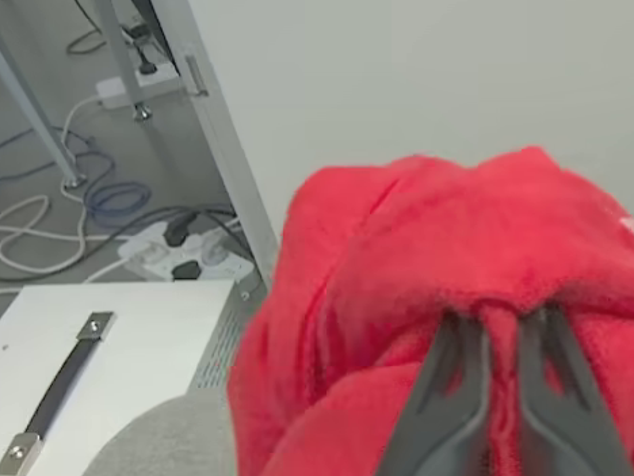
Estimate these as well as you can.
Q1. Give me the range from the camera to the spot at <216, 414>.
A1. 42.4 centimeters.

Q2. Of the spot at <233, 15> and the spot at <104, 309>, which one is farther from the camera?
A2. The spot at <104, 309>.

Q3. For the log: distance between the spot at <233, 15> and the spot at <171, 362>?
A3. 36.3 centimeters.

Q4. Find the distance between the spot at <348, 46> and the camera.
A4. 51.1 centimeters.

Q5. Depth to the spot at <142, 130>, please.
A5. 152.4 centimeters.

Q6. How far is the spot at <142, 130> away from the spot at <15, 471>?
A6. 97.6 centimeters.

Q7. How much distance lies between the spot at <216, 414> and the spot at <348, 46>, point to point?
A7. 28.0 centimeters.

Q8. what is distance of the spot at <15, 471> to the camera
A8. 65.5 centimeters.

